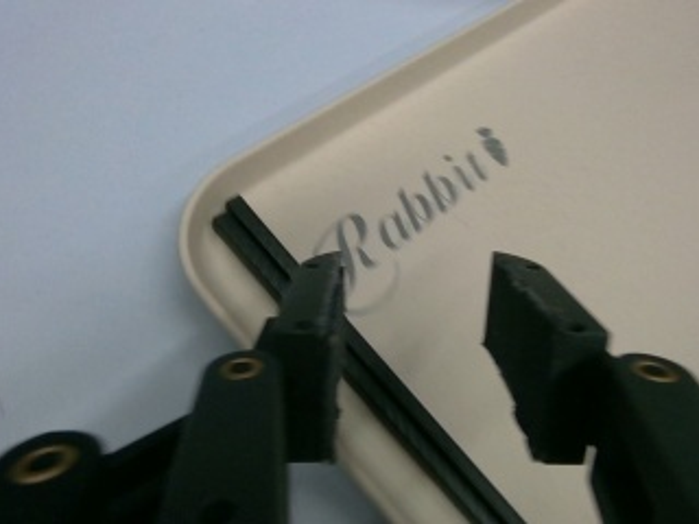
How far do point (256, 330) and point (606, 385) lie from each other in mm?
104

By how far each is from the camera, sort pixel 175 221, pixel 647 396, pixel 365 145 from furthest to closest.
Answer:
1. pixel 365 145
2. pixel 175 221
3. pixel 647 396

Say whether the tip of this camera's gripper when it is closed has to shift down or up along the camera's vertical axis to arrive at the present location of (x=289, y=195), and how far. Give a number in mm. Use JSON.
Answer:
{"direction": "up", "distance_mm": 32}

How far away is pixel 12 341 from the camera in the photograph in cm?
14.7

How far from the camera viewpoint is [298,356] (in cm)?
7.6

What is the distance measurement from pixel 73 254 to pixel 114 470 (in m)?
0.118

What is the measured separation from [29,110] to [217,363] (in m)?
0.169

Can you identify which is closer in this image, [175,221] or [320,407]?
[320,407]

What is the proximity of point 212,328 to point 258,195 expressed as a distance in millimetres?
52

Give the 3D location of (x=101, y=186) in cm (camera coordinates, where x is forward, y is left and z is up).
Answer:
(17.3, 8.8, 2.7)

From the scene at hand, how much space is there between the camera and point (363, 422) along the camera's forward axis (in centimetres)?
14.1

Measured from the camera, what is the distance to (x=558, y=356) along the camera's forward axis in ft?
0.242

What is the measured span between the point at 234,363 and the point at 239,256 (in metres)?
0.094

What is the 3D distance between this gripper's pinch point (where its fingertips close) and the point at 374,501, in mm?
59

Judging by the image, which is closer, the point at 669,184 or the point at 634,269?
the point at 634,269

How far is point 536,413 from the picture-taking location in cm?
8.0

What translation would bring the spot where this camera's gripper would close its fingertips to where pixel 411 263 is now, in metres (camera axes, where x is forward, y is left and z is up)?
(0.055, -0.006, 0.007)

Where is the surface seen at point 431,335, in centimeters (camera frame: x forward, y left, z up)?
(15.6, -2.7, -2.4)

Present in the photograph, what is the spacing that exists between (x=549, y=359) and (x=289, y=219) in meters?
0.115

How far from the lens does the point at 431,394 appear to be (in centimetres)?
14.6

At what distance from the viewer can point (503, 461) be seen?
0.455 feet

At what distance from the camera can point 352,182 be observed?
0.182 meters

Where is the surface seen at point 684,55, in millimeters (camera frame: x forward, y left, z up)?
(237, -176, 108)

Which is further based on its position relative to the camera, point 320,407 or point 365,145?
point 365,145

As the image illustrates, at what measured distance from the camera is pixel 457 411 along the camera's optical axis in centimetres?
14.5

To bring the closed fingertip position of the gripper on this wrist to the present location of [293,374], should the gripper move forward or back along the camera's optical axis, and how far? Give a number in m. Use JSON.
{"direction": "back", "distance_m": 0.037}

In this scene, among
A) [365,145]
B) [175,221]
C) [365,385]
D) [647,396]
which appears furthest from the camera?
[365,145]
